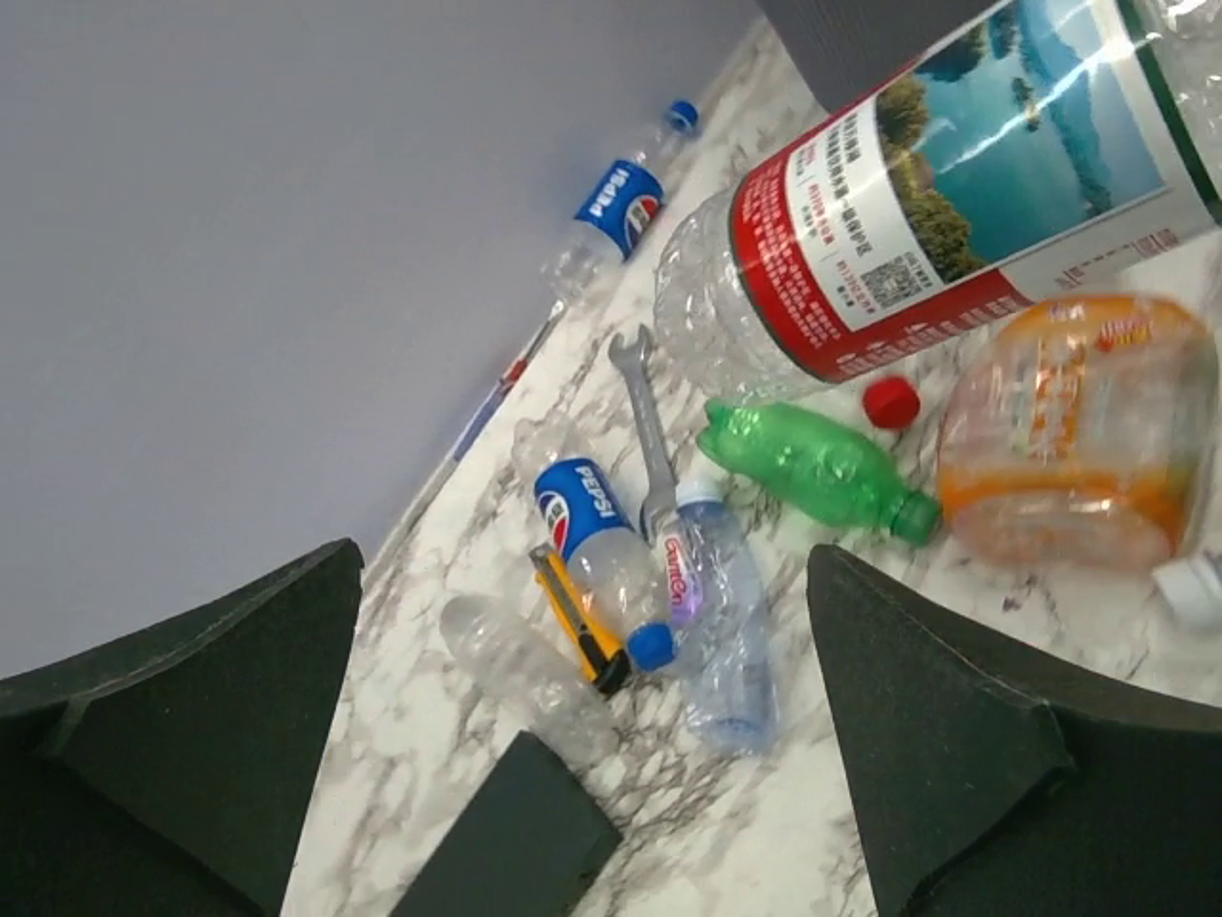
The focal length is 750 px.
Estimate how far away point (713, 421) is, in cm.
50.0
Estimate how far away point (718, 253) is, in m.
0.197
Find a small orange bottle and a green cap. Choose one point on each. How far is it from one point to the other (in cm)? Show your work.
Small orange bottle: at (1075, 444), depth: about 37.1 cm
Green cap: at (919, 516), depth: about 42.1 cm
Difference across the image: about 7.1 cm
Depth difference = 42.1 - 37.1 = 5.0 cm
Total distance = sqrt(difference across the image^2 + depth difference^2) = sqrt(7.1^2 + 5.0^2) = 8.7 cm
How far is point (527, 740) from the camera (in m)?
0.513
